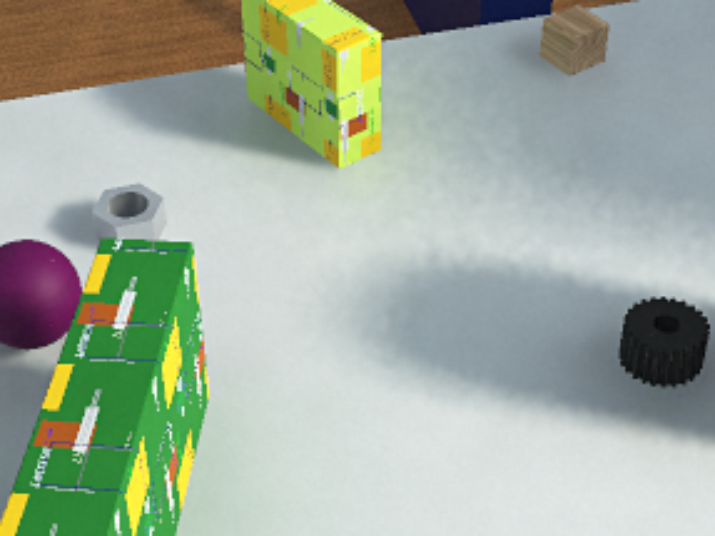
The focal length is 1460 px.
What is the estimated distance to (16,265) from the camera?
64.8 centimetres

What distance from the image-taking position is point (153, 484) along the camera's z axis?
1.785ft

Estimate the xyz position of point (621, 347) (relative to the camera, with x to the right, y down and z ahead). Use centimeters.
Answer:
(11.8, 3.6, 66.7)

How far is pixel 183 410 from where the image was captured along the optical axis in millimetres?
595

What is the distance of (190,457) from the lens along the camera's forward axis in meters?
0.617

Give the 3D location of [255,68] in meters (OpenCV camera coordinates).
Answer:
(-0.057, -0.110, 0.813)

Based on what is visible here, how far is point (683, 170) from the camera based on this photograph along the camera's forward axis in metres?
0.779

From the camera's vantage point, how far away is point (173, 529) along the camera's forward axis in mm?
587

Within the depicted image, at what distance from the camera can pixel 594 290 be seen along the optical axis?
708 millimetres

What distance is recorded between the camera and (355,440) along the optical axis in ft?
2.080
